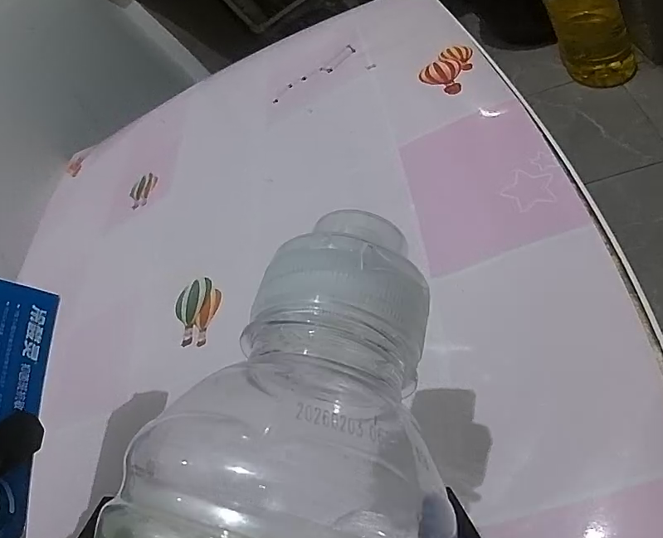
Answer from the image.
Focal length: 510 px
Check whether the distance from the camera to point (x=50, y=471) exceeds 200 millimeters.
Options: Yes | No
Yes
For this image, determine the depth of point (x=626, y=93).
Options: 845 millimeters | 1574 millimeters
845 millimeters
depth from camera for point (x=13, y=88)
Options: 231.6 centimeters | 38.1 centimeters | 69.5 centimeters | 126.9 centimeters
69.5 centimeters
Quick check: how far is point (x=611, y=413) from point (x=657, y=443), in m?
0.019 meters
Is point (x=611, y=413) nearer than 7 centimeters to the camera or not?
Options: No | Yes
No
